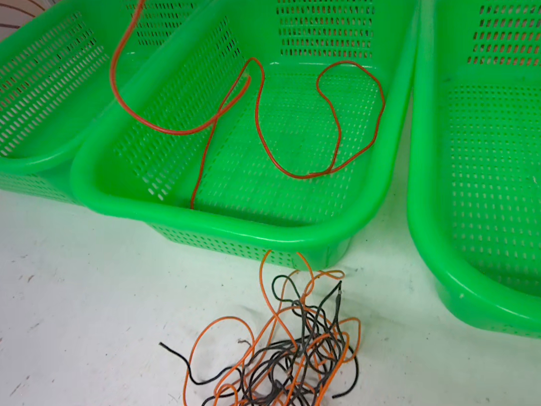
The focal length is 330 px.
For this image, determine the depth of the surface at (283, 370). Tell me briefly.
=> I'd estimate 24.9 cm.
Camera-to-surface at (177, 403) range? Tell me briefly.
=> Depth: 25.4 cm.
What's the spatial distance between the surface at (177, 403) and the surface at (534, 343)? Tell me briefly.
=> Approximately 27.1 cm.
Judging by depth only, is the surface at (132, 354) nearer to the viewer than the surface at (534, 343)? Answer yes or no.
=> No.
Distance of the surface at (132, 354) relative to the surface at (283, 370)? Tell me briefly.
=> Close to 13.3 cm.
what is distance of the surface at (144, 382) to the camera
Tell me briefly.
=> The camera is 27.1 cm from the surface at (144, 382).
distance from camera to the surface at (361, 369)? Tell me briefly.
=> I'd say 23.5 cm.
